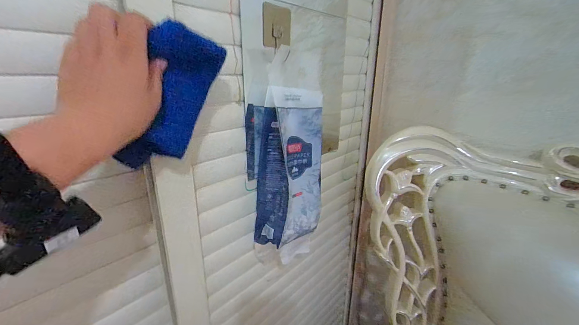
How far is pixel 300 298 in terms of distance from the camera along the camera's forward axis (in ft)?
2.36

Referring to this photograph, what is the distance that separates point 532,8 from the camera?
0.54 meters

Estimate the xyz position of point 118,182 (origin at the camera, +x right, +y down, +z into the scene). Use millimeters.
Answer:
(-227, 27, 349)

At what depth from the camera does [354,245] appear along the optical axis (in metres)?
0.88

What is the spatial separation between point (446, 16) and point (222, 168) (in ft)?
2.13

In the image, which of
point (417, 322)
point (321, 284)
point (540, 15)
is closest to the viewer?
point (540, 15)

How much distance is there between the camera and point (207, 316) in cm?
47.4

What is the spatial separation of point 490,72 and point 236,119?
0.60 metres

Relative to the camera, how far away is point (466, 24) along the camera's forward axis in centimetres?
62.2

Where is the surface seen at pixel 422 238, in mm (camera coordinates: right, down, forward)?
(324, 184, 636)

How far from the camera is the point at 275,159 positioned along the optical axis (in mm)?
479

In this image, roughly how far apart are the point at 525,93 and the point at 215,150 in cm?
66.2

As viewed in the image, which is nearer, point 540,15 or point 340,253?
point 540,15

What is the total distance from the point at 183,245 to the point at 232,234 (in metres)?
0.10

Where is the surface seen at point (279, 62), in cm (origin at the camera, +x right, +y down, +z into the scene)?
(-1.7, -16.8, 44.1)

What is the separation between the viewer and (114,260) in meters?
0.38

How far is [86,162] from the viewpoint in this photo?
22.4 cm

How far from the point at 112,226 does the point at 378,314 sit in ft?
3.09

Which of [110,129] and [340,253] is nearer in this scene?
[110,129]

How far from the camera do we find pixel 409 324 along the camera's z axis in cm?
65.6

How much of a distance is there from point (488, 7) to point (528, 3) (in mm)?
68

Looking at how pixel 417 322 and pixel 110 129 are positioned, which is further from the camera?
pixel 417 322

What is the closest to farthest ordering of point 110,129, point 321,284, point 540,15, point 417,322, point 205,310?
point 110,129, point 205,310, point 540,15, point 417,322, point 321,284
